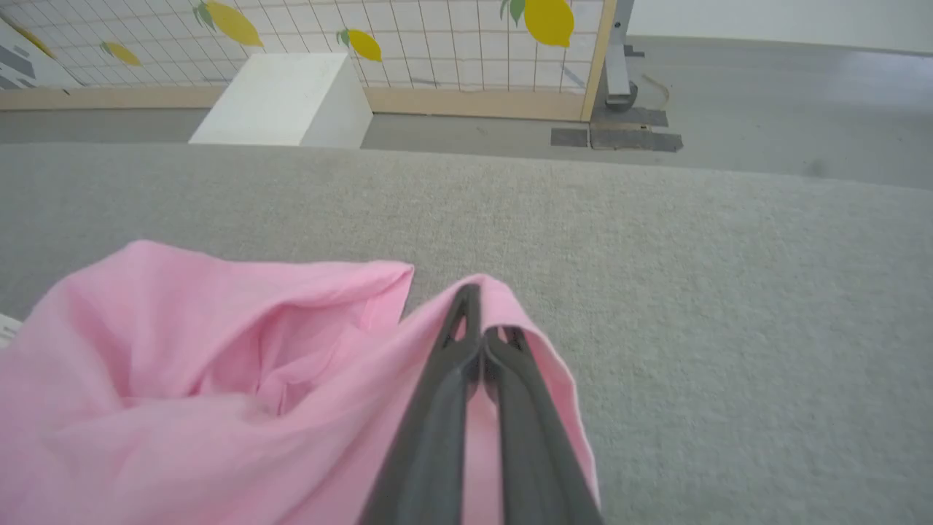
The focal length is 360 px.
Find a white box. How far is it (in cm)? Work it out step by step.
Location: (284, 98)
Endpoints: (220, 96), (367, 101)
Span in the image = √((367 - 220)² + (101 - 96)²) = 147 px
Physical span ≈ 27.7 cm
Distance = focal length · physical span / span in the image = 360 · 27.7 / 147 = 67.8 cm
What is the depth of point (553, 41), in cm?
60.8
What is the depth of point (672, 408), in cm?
15.1
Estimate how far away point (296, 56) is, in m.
0.71
